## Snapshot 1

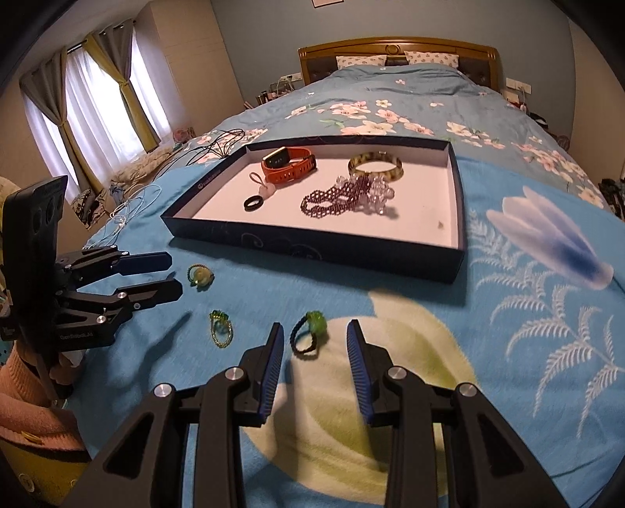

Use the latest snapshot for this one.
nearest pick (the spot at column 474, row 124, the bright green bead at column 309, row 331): the bright green bead at column 309, row 331
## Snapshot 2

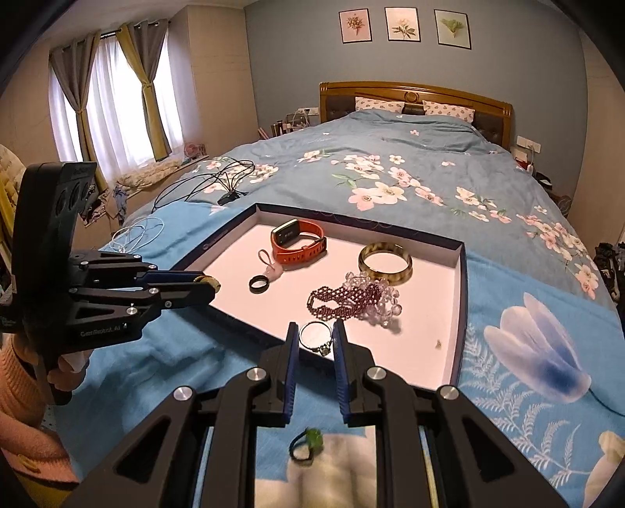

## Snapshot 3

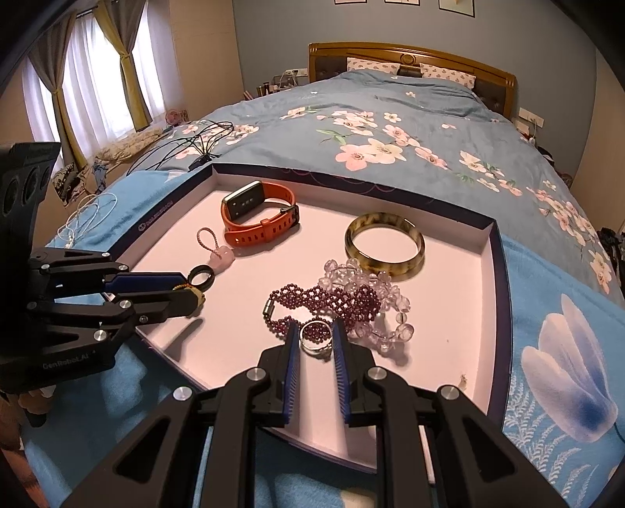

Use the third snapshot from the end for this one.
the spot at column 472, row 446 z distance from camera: 1.6 in
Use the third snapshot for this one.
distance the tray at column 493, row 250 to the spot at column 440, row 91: 65.9 in
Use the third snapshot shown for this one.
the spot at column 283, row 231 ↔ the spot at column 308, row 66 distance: 97.4 in
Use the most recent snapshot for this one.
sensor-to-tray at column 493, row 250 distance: 5.8 in
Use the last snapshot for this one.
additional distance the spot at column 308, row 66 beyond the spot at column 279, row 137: 48.7 in
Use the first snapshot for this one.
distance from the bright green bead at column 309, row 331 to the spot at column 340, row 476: 3.4 in
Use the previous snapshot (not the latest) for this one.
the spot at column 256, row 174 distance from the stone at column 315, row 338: 34.6 in
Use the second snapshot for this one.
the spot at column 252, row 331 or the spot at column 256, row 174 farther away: the spot at column 256, row 174
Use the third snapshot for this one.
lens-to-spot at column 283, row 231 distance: 7.6 in
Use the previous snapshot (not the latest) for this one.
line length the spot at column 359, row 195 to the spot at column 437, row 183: 14.4 in
